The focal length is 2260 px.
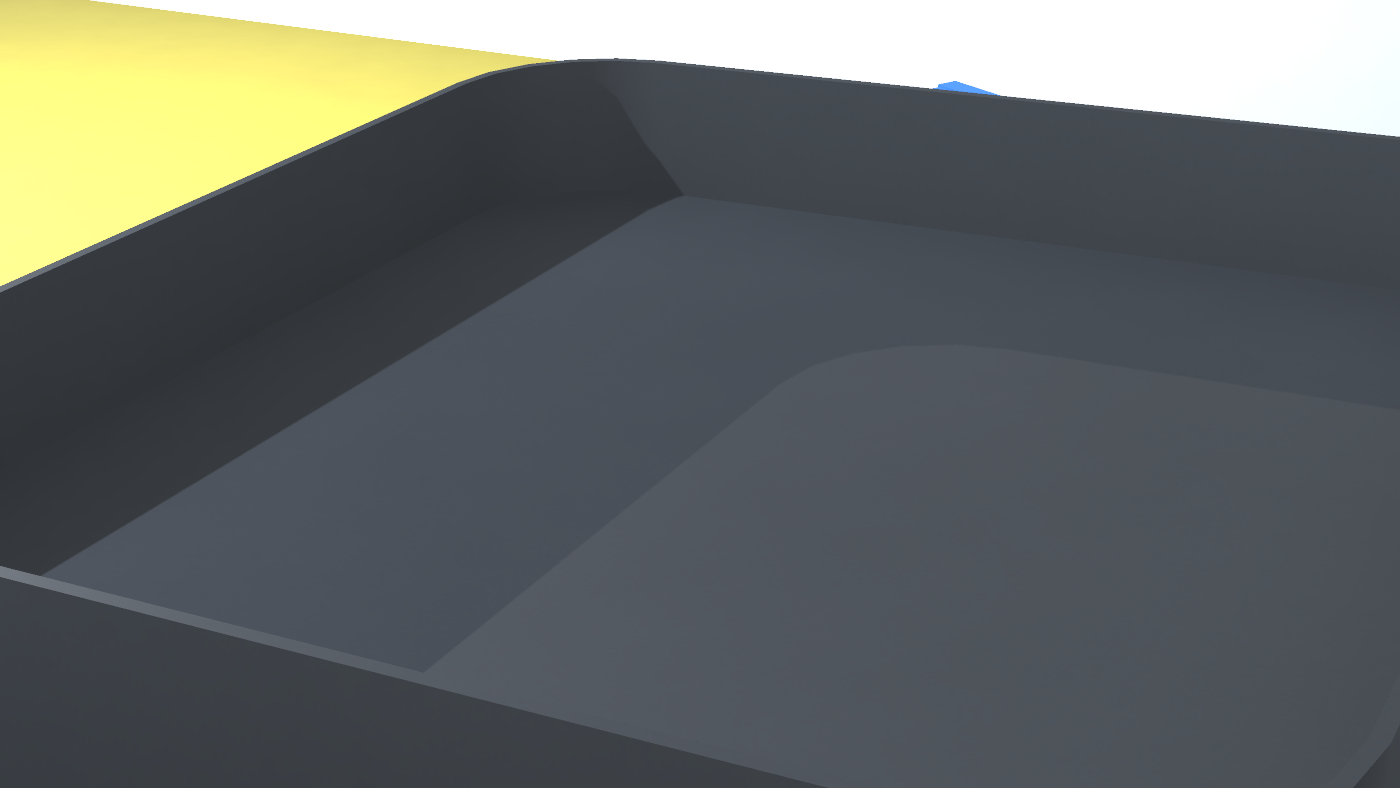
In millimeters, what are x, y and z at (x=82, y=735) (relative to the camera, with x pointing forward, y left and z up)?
(258, 71, -39)

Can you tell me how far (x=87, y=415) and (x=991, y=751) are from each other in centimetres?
17.0

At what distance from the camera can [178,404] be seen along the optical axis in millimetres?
371

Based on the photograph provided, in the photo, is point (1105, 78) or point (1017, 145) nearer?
point (1017, 145)

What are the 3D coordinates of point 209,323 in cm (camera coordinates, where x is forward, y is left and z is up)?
(38.8, 8.4, 1.2)

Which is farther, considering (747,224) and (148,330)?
(747,224)

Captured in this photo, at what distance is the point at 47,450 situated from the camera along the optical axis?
0.356 m

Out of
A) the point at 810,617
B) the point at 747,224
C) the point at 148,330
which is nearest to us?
the point at 810,617

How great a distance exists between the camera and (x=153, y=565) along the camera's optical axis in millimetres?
317

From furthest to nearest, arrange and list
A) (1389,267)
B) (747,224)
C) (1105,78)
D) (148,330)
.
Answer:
(1105,78), (747,224), (1389,267), (148,330)

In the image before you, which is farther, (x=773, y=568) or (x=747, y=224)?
(x=747, y=224)

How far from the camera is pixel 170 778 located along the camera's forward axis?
0.254 meters

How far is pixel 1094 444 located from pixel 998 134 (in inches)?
3.94

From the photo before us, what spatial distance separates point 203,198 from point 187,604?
0.327 ft

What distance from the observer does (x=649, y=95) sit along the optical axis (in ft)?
1.510

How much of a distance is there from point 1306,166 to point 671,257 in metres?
0.118

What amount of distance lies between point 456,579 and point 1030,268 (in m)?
0.152

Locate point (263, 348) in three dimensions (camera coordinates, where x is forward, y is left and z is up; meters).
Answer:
(0.393, 0.076, 0.008)

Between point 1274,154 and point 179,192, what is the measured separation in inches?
86.31

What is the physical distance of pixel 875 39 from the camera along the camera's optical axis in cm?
270.4

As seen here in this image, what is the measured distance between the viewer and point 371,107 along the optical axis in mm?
2780

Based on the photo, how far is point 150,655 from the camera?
0.248m

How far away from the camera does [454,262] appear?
17.00 inches
